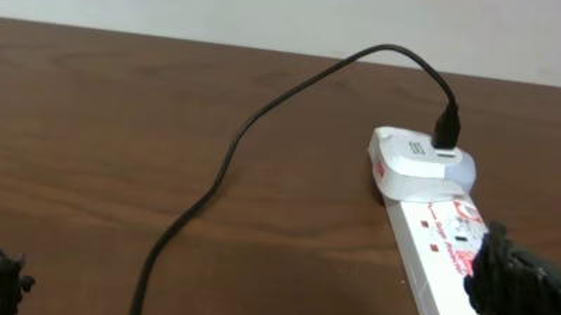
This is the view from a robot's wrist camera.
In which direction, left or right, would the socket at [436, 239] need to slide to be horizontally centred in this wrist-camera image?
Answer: left
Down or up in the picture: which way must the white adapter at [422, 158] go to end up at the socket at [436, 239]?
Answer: down
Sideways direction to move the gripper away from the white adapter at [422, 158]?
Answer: left
